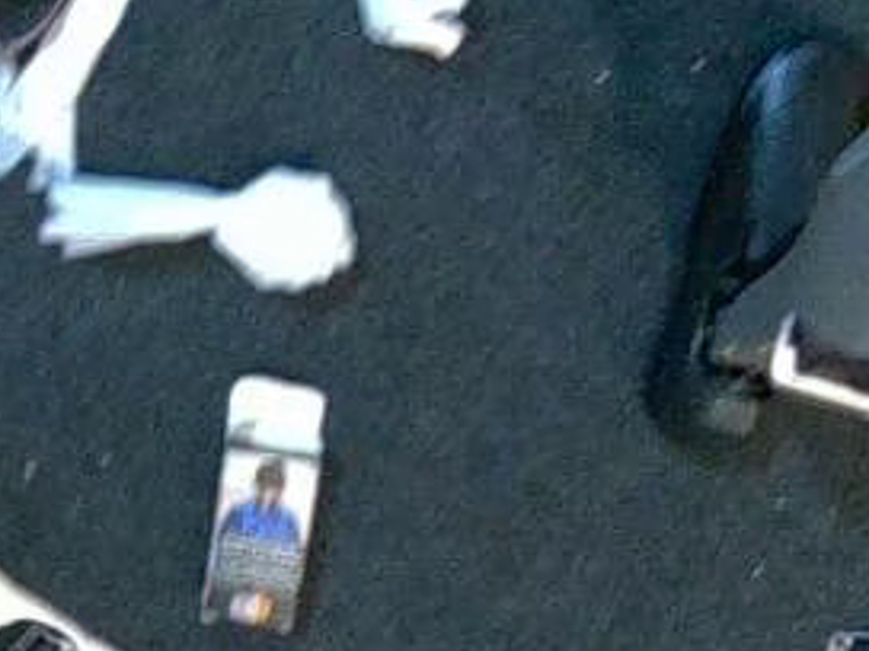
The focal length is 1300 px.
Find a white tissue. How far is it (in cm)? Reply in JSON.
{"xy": [282, 231], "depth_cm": 59.7}
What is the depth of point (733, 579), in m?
0.68
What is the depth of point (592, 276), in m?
0.63
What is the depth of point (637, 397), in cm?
64.8
